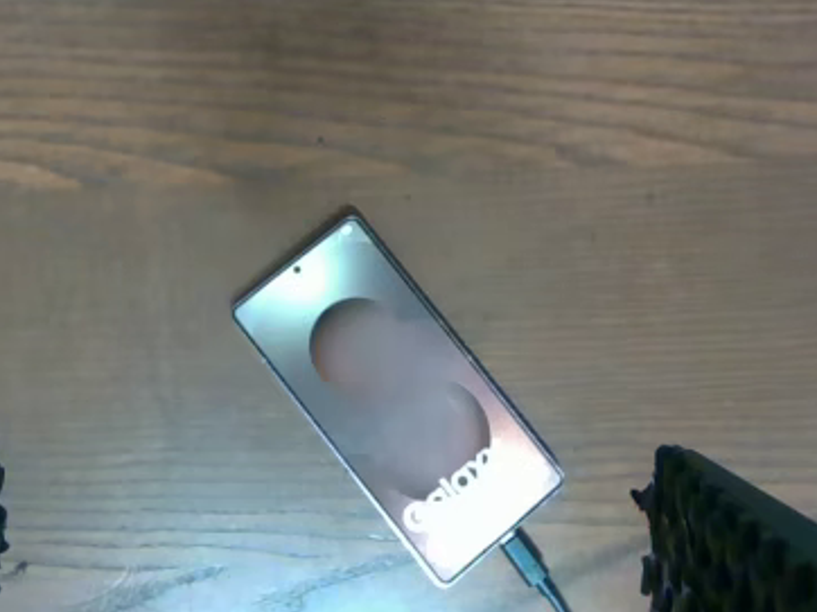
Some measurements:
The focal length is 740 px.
I'd like to know the width of the phone. [mm] Leave out the unit.
79
Can u tell how long the phone is
[mm] Leave out the unit.
165
Checking: how far is the phone from my camera right now (mm)? Leave out the unit.
345
